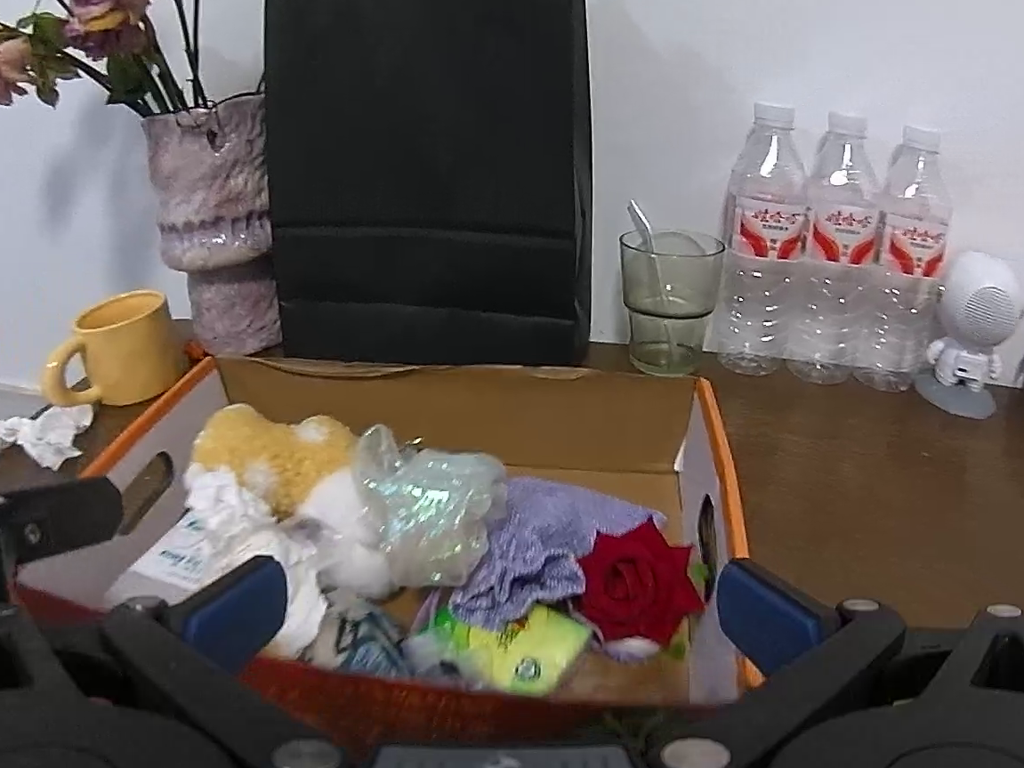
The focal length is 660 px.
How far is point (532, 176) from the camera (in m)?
0.440
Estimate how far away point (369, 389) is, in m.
0.420
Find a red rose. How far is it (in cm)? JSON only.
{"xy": [638, 578], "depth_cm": 28.0}
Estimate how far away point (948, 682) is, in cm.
6.1
